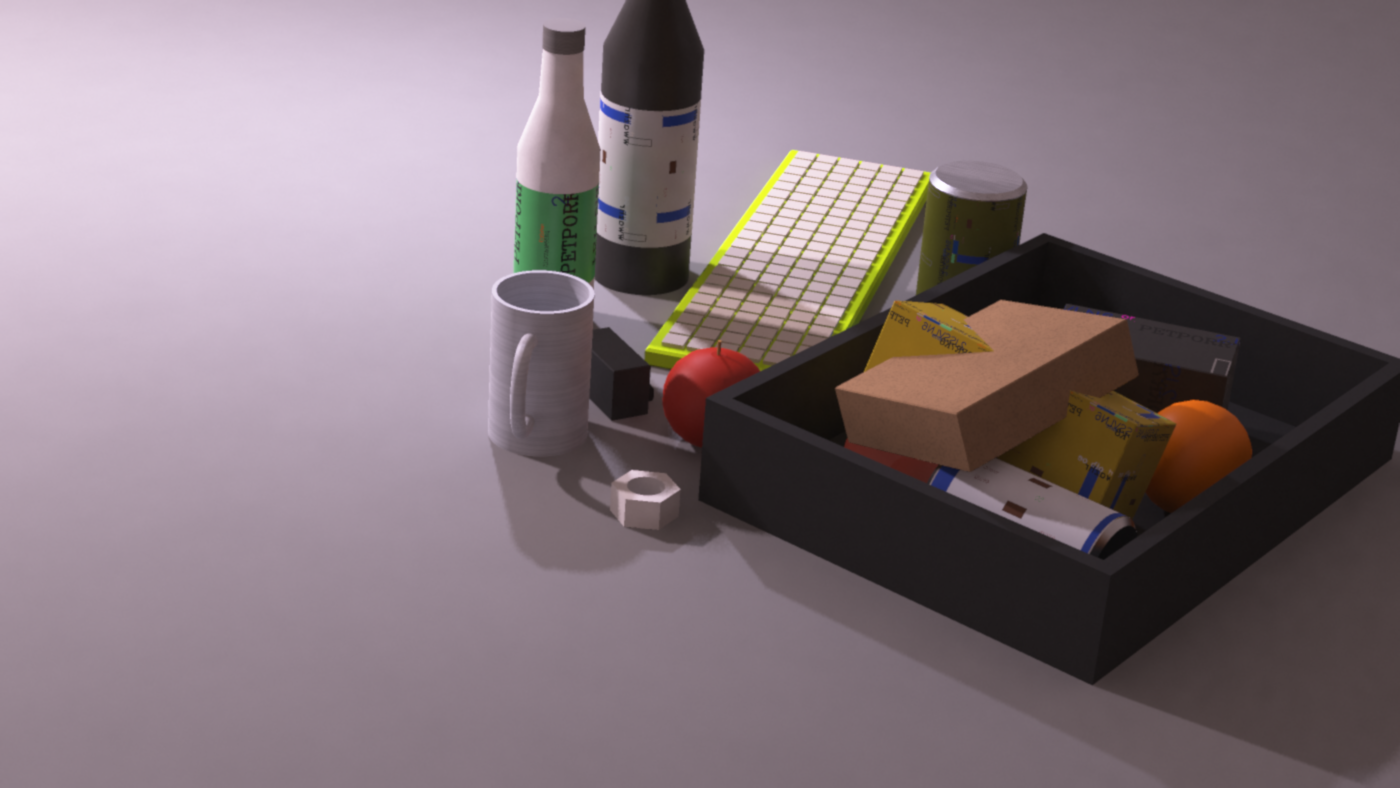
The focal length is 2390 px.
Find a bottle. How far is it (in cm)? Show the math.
Pixel: (558, 164)
Endpoints: (517, 151), (600, 154)
Apparent size = sqrt((600 - 517)^2 + (154 - 151)^2) = 83 px
Actual size ≈ 5.9 cm
Depth = focal length * actual size / apparent size = 2390 * 5.9 / 83 = 169.9 cm
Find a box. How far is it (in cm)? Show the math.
Pixel: (988, 387)
Endpoints: (869, 447), (1114, 318)
Apparent size = sqrt((1114 - 869)^2 + (447 - 318)^2) = 277 px
Actual size ≈ 17.4 cm
Depth = focal length * actual size / apparent size = 2390 * 17.4 / 277 = 150.1 cm
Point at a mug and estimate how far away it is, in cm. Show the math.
Pixel: (540, 362)
Endpoints: (535, 455), (544, 271)
Apparent size = sqrt((544 - 535)^2 + (455 - 271)^2) = 184 px
Actual size ≈ 12.4 cm
Depth = focal length * actual size / apparent size = 2390 * 12.4 / 184 = 161.1 cm
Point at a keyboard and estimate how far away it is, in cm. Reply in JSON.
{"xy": [797, 261], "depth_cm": 187.7}
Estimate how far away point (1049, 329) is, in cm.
151.7
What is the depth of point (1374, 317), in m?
1.888
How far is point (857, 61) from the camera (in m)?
2.360
